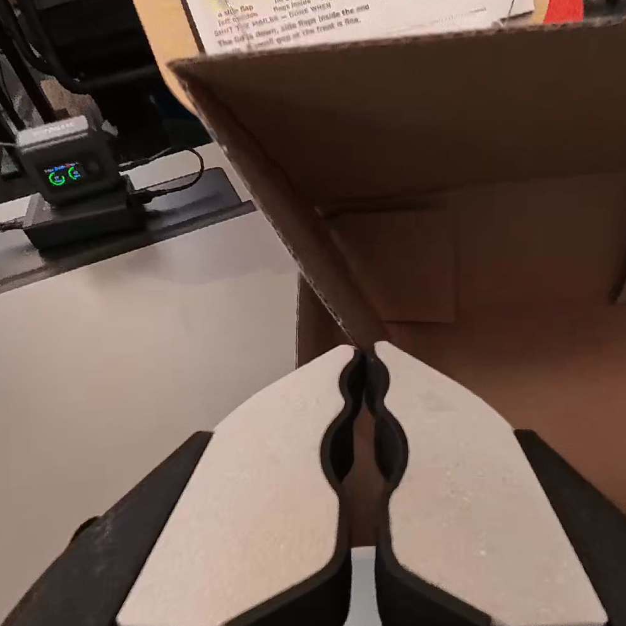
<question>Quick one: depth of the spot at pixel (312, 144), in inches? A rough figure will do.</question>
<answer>7 in</answer>
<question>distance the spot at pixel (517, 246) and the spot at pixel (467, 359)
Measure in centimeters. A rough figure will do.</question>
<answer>8 cm</answer>
